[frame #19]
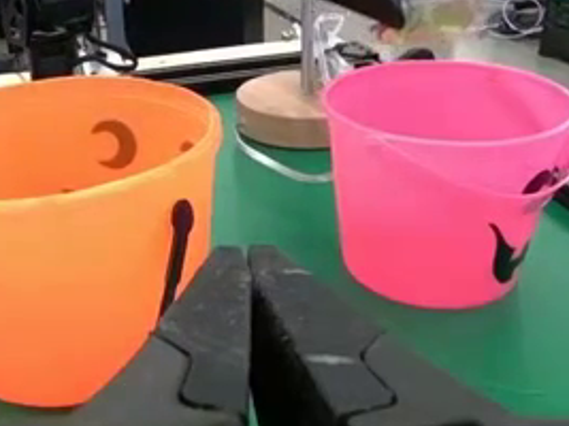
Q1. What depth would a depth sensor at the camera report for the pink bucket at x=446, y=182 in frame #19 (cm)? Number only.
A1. 38.2

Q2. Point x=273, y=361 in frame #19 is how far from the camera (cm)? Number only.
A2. 8.4

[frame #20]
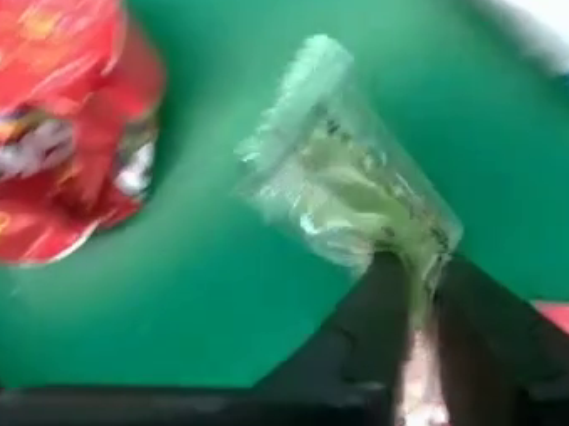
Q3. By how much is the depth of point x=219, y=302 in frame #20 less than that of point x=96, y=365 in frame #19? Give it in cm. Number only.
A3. 20.0

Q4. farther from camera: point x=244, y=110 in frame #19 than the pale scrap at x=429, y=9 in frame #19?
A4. Yes.

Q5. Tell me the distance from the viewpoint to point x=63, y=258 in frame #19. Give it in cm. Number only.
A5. 28.4

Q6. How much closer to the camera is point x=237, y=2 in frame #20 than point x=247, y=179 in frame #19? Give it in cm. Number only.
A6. 48.0

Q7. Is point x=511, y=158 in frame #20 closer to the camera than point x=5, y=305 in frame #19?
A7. Yes.

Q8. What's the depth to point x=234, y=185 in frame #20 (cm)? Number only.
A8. 12.2

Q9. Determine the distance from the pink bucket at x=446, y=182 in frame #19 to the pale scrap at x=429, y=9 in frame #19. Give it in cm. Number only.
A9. 10.6

